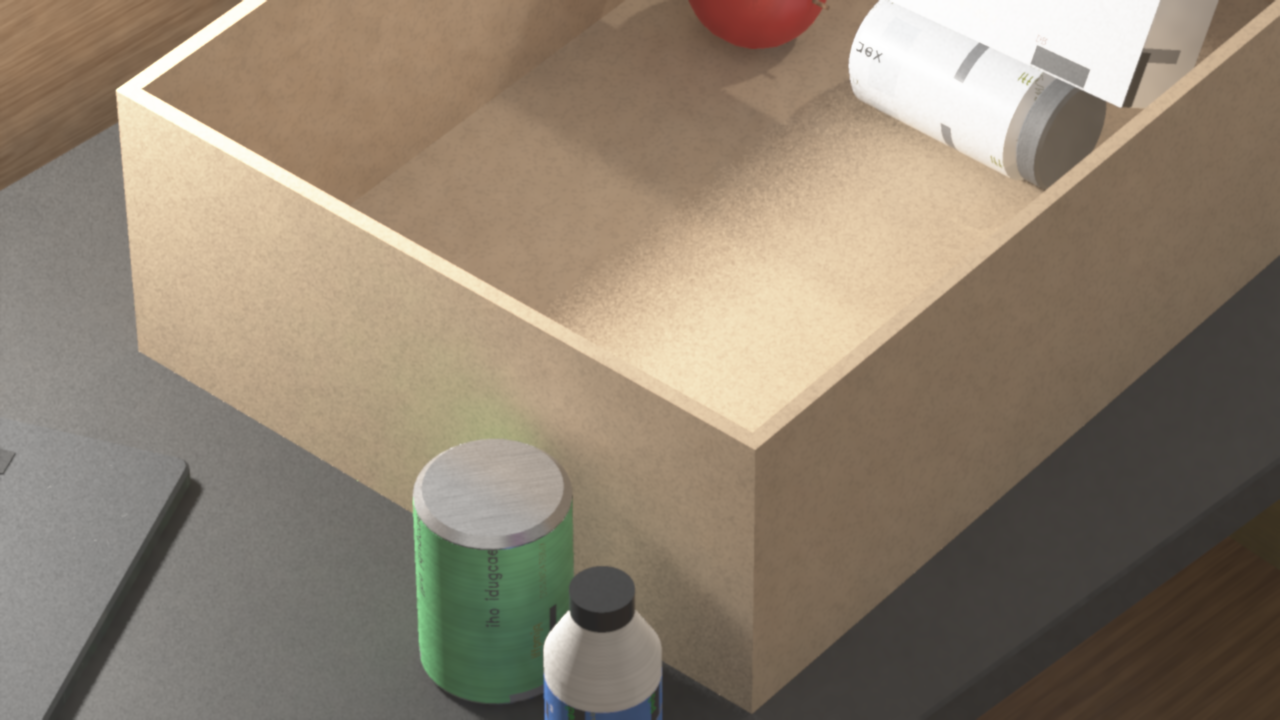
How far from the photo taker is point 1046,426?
2789 millimetres

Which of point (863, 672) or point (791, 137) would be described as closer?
point (863, 672)

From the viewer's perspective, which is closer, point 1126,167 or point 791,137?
point 1126,167

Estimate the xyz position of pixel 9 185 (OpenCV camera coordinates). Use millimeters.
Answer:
(-341, -94, 3069)

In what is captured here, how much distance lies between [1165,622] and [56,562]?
1042 mm

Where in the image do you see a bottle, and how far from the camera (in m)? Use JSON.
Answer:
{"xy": [602, 654], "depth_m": 2.556}

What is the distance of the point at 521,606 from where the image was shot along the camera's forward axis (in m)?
2.634

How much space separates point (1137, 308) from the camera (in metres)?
2.812

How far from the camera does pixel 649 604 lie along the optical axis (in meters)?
2.683

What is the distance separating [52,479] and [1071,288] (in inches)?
19.93

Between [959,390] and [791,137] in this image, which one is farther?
[791,137]

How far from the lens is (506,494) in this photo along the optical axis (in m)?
2.627

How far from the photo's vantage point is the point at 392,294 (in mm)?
2688

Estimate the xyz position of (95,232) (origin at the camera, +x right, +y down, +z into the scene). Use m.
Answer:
(-0.282, -0.066, 2.935)

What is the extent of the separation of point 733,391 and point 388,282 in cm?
23.1

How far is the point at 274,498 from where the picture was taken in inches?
109.68

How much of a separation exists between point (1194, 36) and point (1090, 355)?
0.175 m

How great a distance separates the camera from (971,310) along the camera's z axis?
2670 millimetres

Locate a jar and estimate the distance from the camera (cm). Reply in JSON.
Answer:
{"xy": [973, 96], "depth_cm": 292.4}
